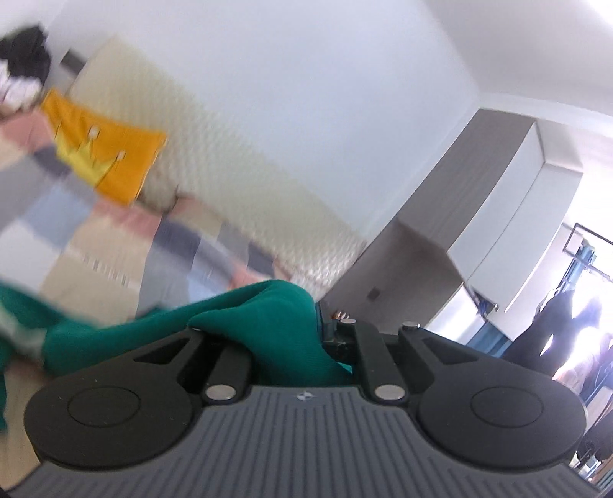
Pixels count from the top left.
Q: What's the length of the vector from the point at pixel (104,153) to the spot at pixel (211,195)? In m, please.
A: Roughly 0.54 m.
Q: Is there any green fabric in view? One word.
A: Yes
Q: I'd like the distance from the camera to the spot at pixel (266,157). In m, please.
A: Roughly 1.32 m.
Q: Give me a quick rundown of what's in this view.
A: The camera is tilted in a bedroom, looking over a bed with a patchwork-style cover in muted squares and a pale padded headboard. A bright orange-yellow cloth item lies on the bed, and green fabric is right up by the dark gripper in the foreground. On the right are grey and white cabinets and some clothes hanging on a rack.
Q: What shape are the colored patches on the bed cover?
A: They're roughly square or rectangular blocks.
Q: So how far away from us is the point at pixel (104,153) in this picture? In m, please.
A: Roughly 0.86 m.
Q: From the camera, how far is the spot at pixel (460,170)? In m, please.
A: Roughly 1.54 m.
